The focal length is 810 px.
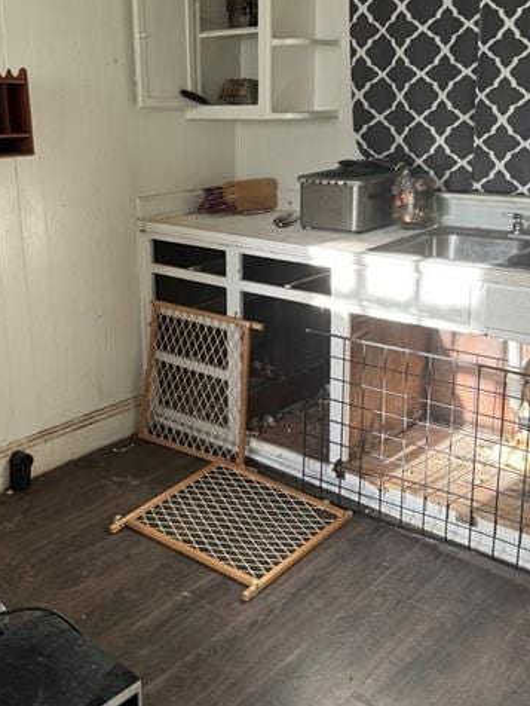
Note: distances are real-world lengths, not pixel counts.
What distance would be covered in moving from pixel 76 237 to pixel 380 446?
135 cm

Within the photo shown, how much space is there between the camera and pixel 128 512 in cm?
278

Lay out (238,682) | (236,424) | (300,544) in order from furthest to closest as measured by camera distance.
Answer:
(236,424) > (300,544) > (238,682)

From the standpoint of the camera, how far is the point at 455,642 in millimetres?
2193

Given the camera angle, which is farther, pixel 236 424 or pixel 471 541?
pixel 236 424

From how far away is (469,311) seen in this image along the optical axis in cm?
242

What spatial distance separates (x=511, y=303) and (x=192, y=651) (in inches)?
50.7

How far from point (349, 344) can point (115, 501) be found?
981mm

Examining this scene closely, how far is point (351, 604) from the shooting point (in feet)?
7.65

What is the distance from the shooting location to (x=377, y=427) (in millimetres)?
3055

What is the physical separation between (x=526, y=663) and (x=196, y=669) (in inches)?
32.5

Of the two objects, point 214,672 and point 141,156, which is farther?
point 141,156

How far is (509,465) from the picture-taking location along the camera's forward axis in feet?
9.38

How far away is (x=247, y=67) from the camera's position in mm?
3489

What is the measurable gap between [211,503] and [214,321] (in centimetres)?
67

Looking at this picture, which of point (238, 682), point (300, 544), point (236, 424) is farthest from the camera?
point (236, 424)

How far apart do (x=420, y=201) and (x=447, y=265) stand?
537 mm

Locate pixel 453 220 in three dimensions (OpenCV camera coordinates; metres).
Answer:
(0.69, -0.48, 2.98)

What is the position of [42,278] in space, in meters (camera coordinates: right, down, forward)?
(-0.80, -0.27, 2.86)

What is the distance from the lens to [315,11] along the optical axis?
3.17 meters

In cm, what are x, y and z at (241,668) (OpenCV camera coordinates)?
(-6, 79, 209)

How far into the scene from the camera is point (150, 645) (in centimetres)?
216

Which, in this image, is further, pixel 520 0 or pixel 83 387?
pixel 83 387
